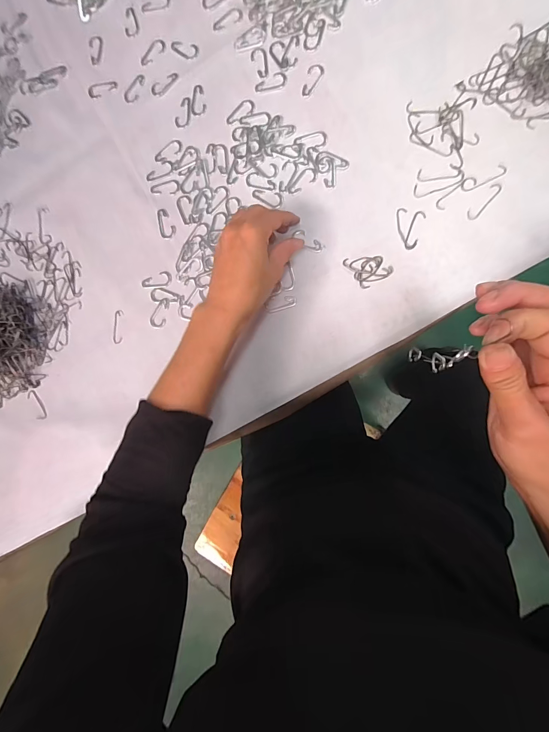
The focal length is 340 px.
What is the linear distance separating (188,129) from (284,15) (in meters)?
0.16

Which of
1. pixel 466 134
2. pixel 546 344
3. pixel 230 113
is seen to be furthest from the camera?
pixel 230 113

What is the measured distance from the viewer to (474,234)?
1.139 ft

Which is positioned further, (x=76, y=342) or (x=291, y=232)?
(x=76, y=342)

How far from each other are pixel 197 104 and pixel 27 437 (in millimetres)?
454

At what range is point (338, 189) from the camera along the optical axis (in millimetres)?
372

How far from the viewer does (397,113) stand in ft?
1.19

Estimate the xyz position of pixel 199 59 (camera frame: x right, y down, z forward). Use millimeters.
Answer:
(-89, -363, 399)

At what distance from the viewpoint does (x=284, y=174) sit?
1.251 ft

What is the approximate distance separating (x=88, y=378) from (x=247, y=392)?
0.20 m

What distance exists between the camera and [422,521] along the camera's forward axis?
31.2cm

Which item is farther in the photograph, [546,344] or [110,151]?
[110,151]

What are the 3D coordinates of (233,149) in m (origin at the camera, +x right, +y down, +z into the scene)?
(-0.047, -0.250, 0.390)

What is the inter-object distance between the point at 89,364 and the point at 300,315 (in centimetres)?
26.3

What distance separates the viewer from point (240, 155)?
1.273 ft

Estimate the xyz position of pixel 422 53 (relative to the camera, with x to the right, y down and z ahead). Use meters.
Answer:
(0.157, -0.332, 0.357)

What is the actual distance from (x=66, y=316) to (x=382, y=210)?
39.5 cm

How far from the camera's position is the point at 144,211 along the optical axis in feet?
1.33

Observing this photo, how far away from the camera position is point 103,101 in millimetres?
415

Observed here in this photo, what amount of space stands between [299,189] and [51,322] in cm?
34.2

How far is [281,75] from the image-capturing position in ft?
1.26

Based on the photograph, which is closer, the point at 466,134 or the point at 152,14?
the point at 466,134

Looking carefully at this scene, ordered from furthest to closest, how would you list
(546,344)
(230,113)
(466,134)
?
(230,113), (466,134), (546,344)
